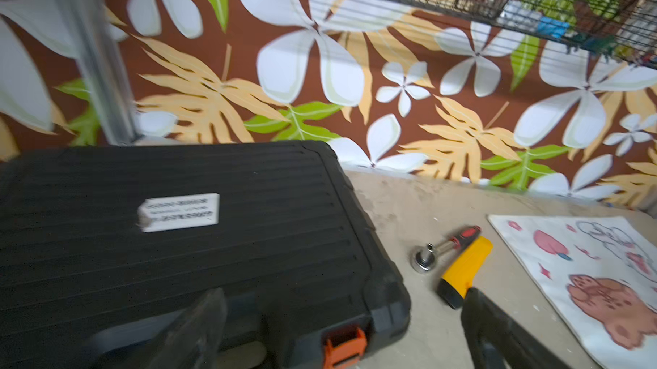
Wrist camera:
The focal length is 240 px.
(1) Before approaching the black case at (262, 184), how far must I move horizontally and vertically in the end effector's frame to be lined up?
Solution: 0.096 meters left, 0.061 meters down.
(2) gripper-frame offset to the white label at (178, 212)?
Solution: 0.161 meters left, 0.057 meters down, 0.129 meters forward.
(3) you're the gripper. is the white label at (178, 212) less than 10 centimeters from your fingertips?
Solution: No.
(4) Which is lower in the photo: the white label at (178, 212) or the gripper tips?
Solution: The gripper tips.
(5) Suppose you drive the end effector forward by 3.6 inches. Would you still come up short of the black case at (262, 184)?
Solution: Yes.
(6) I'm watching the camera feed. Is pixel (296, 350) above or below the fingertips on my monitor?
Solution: Below.
